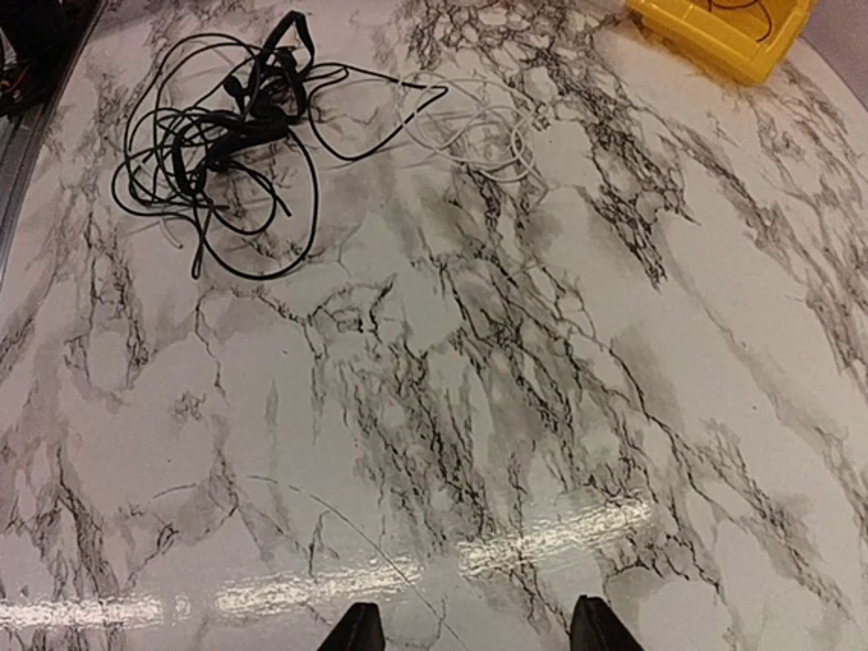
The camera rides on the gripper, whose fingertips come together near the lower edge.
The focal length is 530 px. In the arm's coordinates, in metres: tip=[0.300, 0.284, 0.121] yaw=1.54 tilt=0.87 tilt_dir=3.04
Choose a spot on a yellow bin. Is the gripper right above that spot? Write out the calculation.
Yellow bin: pixel (721, 37)
Where the gripper would land: (455, 602)
Error right in the picture: about 0.191 m
Error up in the picture: about 0.349 m
Picture right, in the arm's axes = (cos(yaw), sin(yaw)) = (cos(1.54), sin(1.54)) = (0.031, 1.000)
Picture up, in the arm's axes = (-sin(yaw), cos(yaw)) = (-1.000, 0.031)
Move = error right * picture right + error up * picture up = 0.191 * (0.031, 1.000) + 0.349 * (-1.000, 0.031) = (-0.343, 0.202) m
Goal = tip + move = (0.300, 0.284) + (-0.343, 0.202) = (-0.043, 0.486) m
Distance to move = sqrt((-0.343)^2 + 0.202^2) = 0.398 m
Lined up (within 0.02 m)? 0.398 >= 0.02, so no
